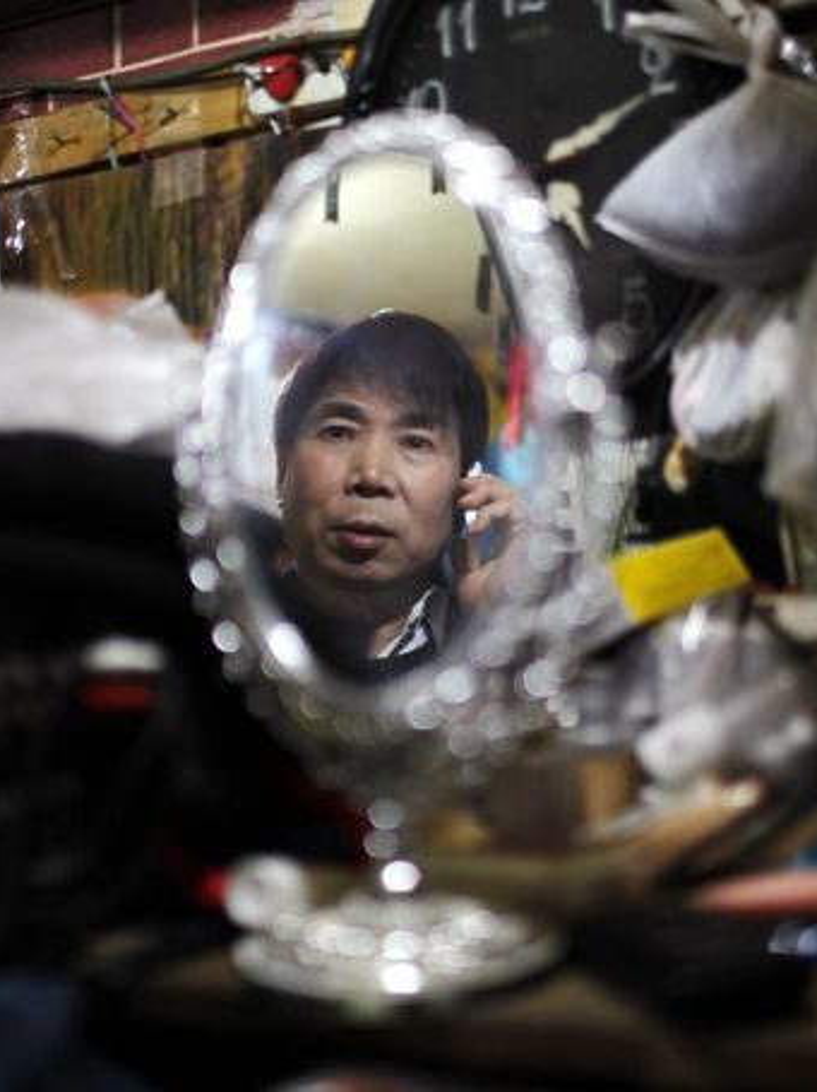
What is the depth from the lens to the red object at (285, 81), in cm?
151.0
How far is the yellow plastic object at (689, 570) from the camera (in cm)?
105.3
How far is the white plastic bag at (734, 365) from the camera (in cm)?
106.1
